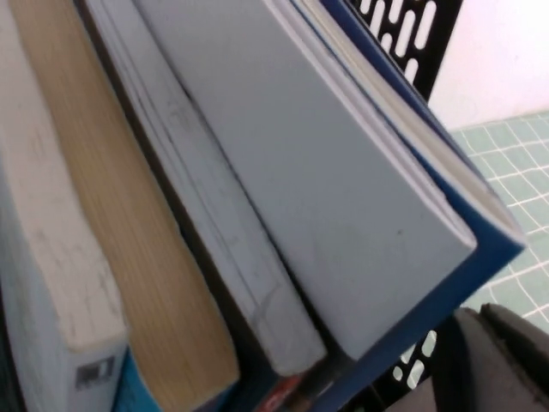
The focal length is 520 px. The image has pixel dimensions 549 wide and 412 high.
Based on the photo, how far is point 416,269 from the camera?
0.102m

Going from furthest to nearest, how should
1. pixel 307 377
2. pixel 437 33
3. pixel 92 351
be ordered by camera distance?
pixel 437 33, pixel 307 377, pixel 92 351

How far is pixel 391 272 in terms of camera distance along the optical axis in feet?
0.351

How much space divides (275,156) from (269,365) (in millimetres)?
50

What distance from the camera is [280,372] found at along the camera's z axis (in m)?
0.114

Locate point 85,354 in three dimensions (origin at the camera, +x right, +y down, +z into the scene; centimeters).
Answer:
(-3.8, 2.9, 10.6)

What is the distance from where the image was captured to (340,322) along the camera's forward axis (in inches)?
4.84

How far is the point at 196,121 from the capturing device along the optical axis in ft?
0.503

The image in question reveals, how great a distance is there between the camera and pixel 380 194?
0.104 metres

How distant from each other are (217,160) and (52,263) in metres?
0.053

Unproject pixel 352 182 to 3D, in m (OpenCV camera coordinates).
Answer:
(0.016, -0.006, 0.110)

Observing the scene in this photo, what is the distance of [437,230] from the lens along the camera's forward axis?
3.74 inches

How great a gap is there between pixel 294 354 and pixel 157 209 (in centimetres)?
5.4

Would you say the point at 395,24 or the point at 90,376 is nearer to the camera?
the point at 90,376

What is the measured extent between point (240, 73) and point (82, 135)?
0.049m

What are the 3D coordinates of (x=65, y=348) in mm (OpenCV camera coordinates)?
(-42, 27, 105)

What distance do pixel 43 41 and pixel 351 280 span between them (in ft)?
0.401

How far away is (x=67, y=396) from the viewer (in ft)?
0.394

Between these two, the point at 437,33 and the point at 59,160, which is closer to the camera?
the point at 59,160

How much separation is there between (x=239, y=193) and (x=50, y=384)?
72 millimetres

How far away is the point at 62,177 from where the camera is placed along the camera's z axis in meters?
0.128

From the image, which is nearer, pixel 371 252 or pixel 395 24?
pixel 371 252

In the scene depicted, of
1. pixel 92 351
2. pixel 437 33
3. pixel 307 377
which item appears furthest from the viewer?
pixel 437 33
